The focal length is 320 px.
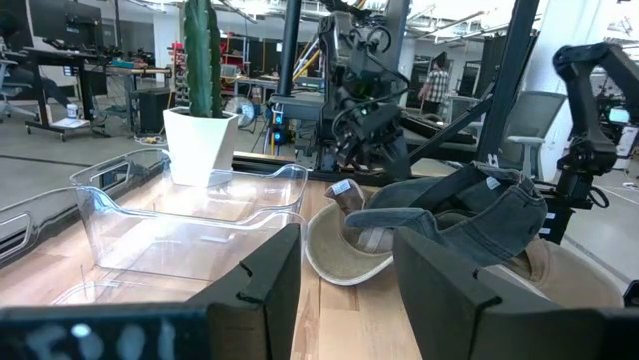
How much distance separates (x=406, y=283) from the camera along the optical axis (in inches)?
3.69

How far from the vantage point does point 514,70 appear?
0.679m

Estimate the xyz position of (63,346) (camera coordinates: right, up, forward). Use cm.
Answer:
(-3.0, -1.9, 3.7)

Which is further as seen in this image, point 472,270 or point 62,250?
point 62,250

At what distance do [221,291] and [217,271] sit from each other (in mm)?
339

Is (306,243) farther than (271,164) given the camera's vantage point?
No

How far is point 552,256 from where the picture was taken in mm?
412

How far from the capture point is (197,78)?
57.2cm

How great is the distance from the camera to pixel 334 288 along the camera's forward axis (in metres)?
0.377

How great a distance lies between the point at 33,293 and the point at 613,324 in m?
0.445

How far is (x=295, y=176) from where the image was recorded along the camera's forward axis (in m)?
0.679

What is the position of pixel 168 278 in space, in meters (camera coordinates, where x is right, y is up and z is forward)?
(-0.176, -0.109, 0.367)

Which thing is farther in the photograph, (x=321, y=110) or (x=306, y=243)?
(x=321, y=110)

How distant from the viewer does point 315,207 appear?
58.6cm

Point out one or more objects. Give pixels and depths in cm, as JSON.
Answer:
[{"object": "white pot", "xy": [196, 145], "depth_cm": 54.6}]

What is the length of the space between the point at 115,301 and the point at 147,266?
5.4 cm

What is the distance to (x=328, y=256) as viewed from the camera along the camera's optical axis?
0.407 meters

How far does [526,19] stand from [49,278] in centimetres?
86.8
